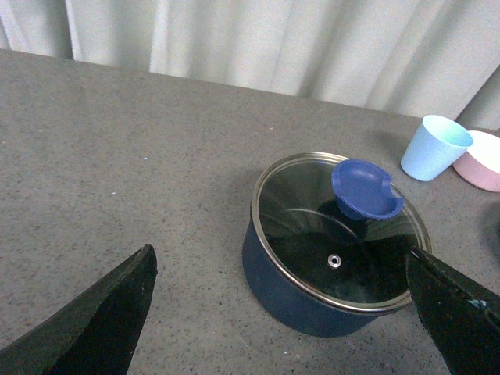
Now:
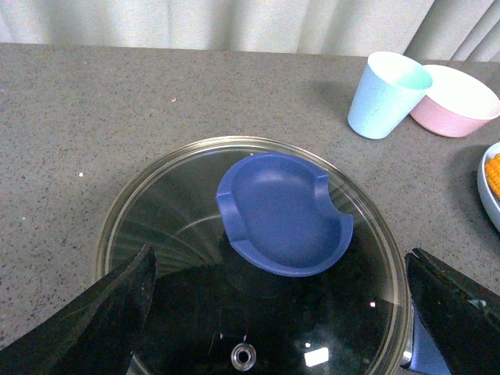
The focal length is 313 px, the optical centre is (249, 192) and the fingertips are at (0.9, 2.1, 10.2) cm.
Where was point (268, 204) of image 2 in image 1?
[356, 184]
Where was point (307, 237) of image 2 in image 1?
[376, 203]
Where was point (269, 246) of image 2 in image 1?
[356, 201]
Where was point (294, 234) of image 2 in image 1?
[370, 200]
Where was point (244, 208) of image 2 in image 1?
[344, 184]
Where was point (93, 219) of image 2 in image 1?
[217, 196]
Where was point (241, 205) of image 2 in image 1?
[342, 182]
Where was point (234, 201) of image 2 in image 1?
[339, 179]
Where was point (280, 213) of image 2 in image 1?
[362, 190]
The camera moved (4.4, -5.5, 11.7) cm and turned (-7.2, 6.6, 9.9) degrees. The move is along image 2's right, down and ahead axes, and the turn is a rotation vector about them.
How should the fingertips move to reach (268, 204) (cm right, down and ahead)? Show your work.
Same point in image 1: (356, 184)
Lens distortion: small
With the camera's turn undone = (356, 184) rotated by (7.2, -6.6, -9.9) degrees = (312, 130)
Shift in y = 130 − 204 = -74 px
Pixels from centre = 130 − 192 = -62 px
Depth = (focal length × move down − pixels from centre × move ahead) ÷ shift = (313 × (-5.5) − (-62) × 11.7) ÷ (-74) = (-1721.5 − (-725.4)) ÷ (-74) = -996.1 ÷ (-74) = 13.5 cm
Right of the camera = (x − centre x) × depth ÷ focal length = (268 − 249) × 13.5 ÷ 313 = 0.8 cm
Down from the camera = (y − centre y) × depth ÷ focal length = (204 − 192) × 13.5 ÷ 313 = 0.5 cm
Offset = (right, down, depth) − fingertips = (0.8, 0.5, 13.5) − (0.9, 2.1, 10.2) = (-0.1, -1.6, 3.3) cm
Between the fingers? no
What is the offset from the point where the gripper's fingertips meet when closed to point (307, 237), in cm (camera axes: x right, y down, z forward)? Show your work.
Same point in image 1: (376, 203)
Lens distortion: small
With the camera's turn undone = (376, 203) rotated by (7.2, -6.6, -9.9) degrees = (333, 146)
Shift in y = 146 − 237 = -91 px
Pixels from centre = 146 − 192 = -46 px
Depth = (focal length × move down − pixels from centre × move ahead) ÷ shift = (313 × (-5.5) − (-46) × 11.7) ÷ (-91) = (-1721.5 − (-538.2)) ÷ (-91) = -1183.3 ÷ (-91) = 13.0 cm
Right of the camera = (x − centre x) × depth ÷ focal length = (307 − 249) × 13.0 ÷ 313 = 2.4 cm
Down from the camera = (y − centre y) × depth ÷ focal length = (237 − 192) × 13.0 ÷ 313 = 1.9 cm
Offset = (right, down, depth) − fingertips = (2.4, 1.9, 13.0) − (0.9, 2.1, 10.2) = (1.5, -0.2, 2.8) cm
Between the fingers? no
